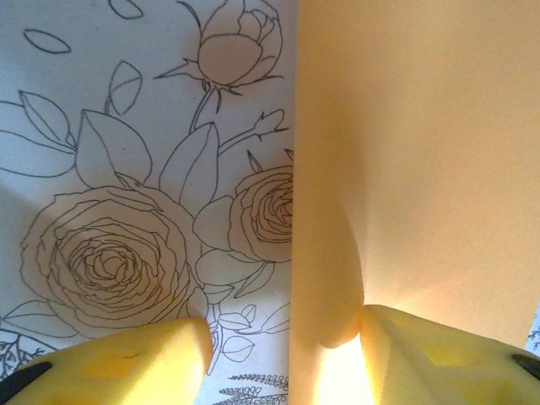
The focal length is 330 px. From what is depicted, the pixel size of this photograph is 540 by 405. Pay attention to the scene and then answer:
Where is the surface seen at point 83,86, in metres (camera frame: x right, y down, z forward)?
(-0.037, -0.023, 0.064)

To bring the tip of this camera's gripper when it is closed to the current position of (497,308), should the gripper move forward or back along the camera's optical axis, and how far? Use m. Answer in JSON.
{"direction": "forward", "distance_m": 0.019}

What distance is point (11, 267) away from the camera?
0.239 feet

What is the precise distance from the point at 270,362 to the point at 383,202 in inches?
2.28

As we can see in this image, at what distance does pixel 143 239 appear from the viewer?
0.077m

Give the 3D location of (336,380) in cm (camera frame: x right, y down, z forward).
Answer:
(2.0, 5.7, 10.5)

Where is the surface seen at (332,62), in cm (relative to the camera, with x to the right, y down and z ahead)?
(1.3, -3.1, 7.2)

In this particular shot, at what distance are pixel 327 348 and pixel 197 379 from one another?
0.128ft

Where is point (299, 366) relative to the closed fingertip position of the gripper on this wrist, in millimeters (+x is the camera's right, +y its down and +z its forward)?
(7, 16, 7)

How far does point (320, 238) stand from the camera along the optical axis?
0.285ft

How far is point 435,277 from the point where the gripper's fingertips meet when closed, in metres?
0.050

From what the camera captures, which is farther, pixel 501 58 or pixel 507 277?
pixel 507 277

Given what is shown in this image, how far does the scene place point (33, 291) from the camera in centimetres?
7.6

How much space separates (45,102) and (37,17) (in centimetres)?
1.5

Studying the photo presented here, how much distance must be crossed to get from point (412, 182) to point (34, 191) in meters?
0.089

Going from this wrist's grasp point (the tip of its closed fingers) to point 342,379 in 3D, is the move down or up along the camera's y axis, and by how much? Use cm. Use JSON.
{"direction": "down", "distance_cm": 2.2}

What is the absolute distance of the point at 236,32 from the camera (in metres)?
0.066

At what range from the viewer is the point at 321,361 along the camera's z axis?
0.330ft

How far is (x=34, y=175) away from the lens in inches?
2.65

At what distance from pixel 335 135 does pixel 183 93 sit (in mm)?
36

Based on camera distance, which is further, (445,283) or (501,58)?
(445,283)

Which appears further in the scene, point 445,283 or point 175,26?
point 445,283

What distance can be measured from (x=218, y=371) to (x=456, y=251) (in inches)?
3.13

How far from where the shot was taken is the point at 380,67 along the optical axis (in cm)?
7.5

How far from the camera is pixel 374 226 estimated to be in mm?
89
